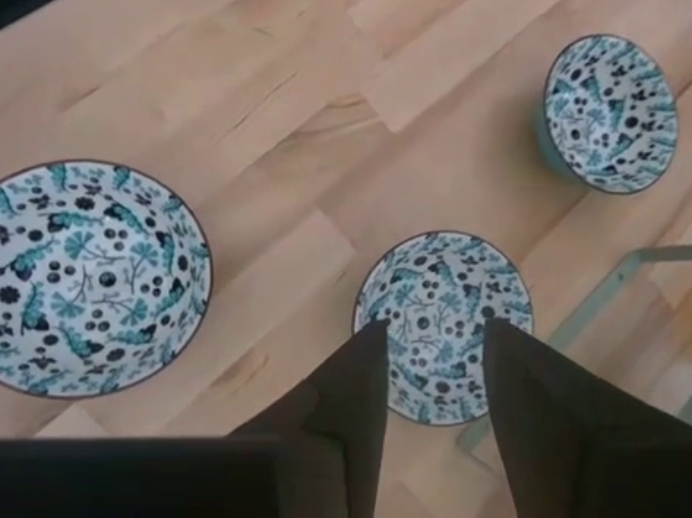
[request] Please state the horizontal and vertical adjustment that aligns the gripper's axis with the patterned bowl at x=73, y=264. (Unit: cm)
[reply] Left by 19.6 cm, down by 4.4 cm.
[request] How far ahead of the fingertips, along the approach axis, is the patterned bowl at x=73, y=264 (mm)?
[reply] Roughly 158 mm.
